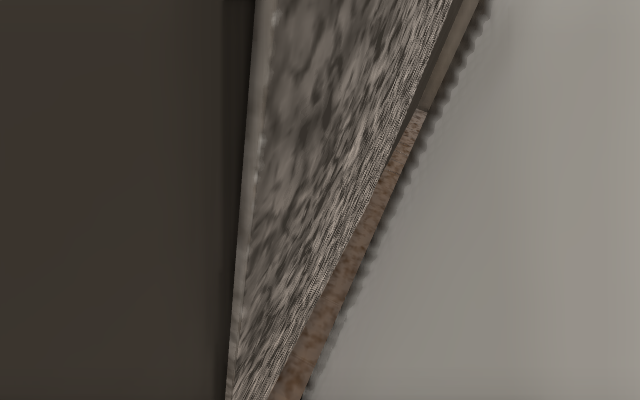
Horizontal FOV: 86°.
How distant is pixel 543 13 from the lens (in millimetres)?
78

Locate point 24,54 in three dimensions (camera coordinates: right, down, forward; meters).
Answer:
(-0.066, -0.032, 0.076)

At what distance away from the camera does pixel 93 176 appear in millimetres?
108

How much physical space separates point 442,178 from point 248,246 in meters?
0.166

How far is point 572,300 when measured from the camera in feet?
0.080

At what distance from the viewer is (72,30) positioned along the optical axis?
0.083 m

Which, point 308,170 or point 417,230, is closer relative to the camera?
point 417,230

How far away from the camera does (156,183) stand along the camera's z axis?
0.451 feet

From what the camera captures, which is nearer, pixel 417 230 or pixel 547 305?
pixel 547 305

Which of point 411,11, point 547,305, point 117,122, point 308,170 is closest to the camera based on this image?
point 547,305

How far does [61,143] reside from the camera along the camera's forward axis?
0.305ft

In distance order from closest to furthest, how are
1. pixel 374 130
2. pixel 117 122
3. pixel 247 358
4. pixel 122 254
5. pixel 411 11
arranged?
pixel 117 122 → pixel 122 254 → pixel 247 358 → pixel 411 11 → pixel 374 130

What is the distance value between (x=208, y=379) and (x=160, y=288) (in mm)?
215

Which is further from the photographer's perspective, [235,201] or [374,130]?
[374,130]

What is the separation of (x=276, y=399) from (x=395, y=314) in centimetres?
113.3

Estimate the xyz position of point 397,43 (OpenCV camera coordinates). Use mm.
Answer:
(109, -220, 481)

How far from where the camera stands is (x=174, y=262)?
178mm

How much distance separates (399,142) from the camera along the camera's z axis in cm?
240.9

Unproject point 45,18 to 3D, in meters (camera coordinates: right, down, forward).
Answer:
(-0.062, -0.041, 0.077)

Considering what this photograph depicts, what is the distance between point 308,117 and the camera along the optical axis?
9.84 inches

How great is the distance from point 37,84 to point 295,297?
584mm

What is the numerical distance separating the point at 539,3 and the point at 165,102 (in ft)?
0.388
